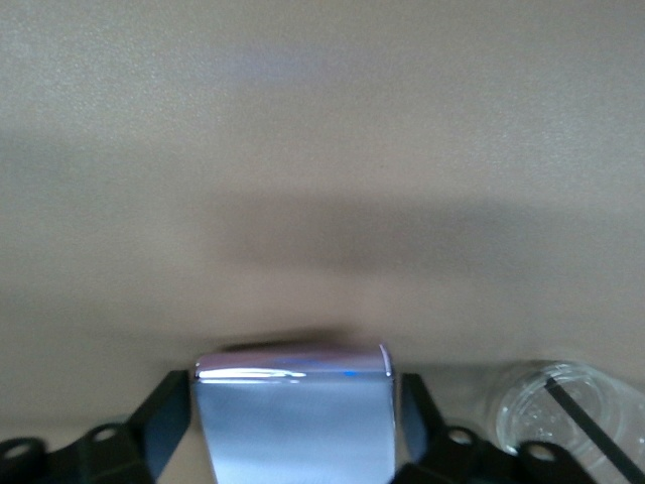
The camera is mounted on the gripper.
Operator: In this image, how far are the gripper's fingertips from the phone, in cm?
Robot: roughly 2.2 cm
